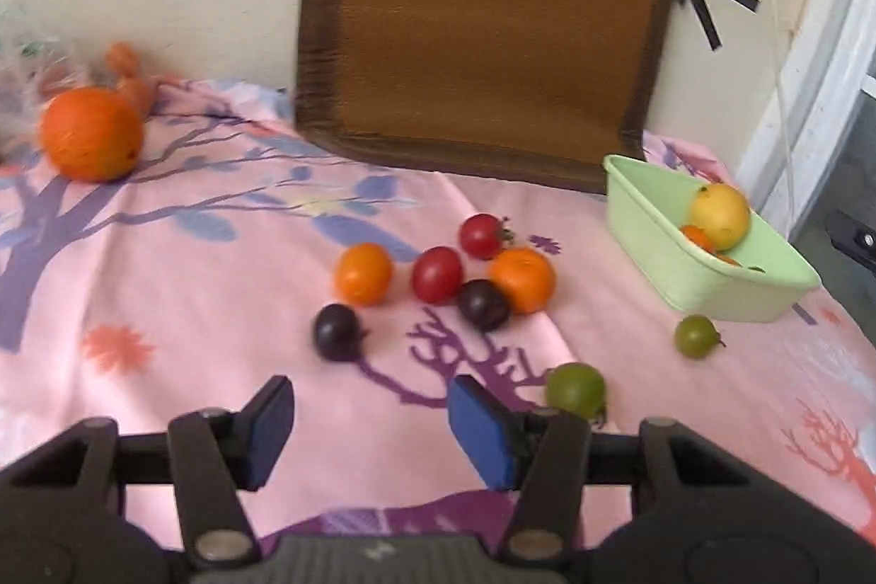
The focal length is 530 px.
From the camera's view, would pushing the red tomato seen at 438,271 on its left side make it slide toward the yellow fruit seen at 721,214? Yes.
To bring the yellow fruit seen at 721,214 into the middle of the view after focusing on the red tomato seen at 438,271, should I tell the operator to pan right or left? Right.
